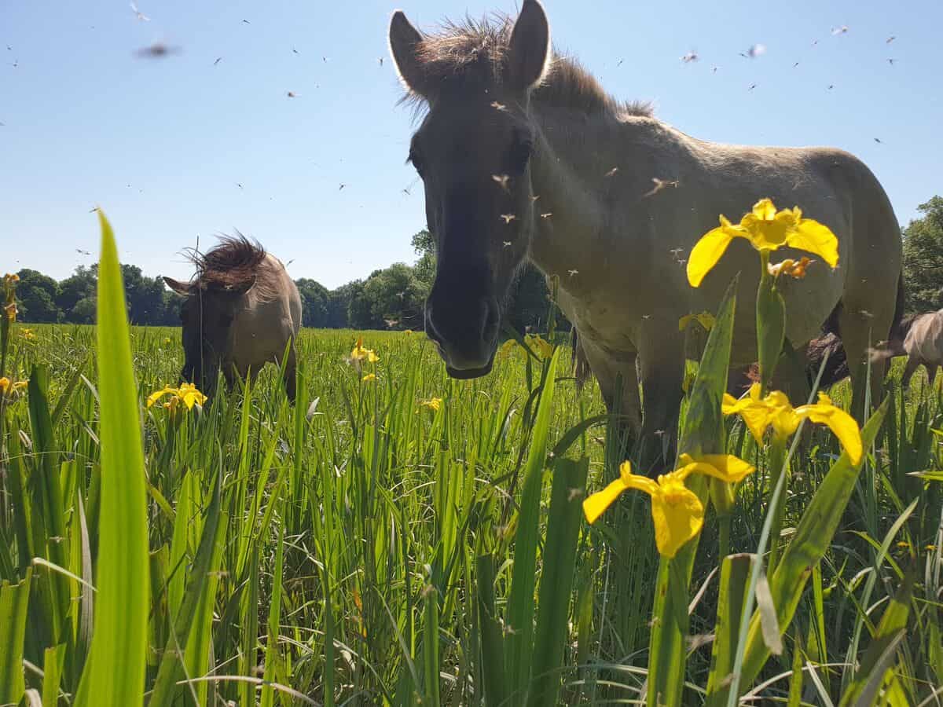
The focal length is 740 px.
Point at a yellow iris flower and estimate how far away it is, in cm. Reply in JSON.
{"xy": [669, 496], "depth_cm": 39.0}
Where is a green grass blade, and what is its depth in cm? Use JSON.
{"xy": [530, 541], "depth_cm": 48.7}
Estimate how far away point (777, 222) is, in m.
0.431
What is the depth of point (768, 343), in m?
0.421
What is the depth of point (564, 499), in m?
0.463
